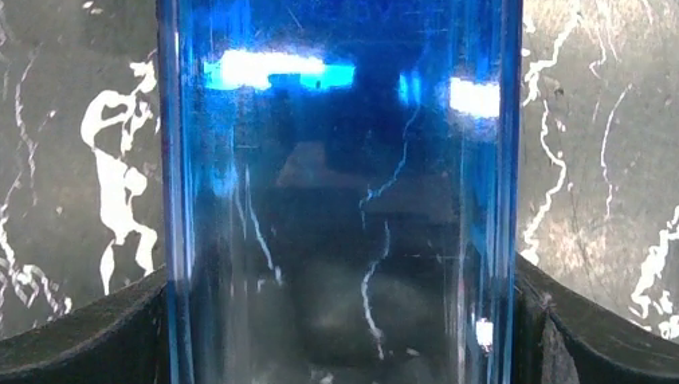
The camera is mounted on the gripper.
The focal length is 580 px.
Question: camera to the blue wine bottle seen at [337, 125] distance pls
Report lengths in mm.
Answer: 94 millimetres

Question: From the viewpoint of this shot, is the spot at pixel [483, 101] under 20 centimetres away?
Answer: yep

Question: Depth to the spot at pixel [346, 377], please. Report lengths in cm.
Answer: 10.1 centimetres

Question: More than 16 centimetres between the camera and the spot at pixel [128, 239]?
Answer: yep

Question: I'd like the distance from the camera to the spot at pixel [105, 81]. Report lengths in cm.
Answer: 19.9 centimetres

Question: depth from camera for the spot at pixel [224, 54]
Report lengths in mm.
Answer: 94 millimetres

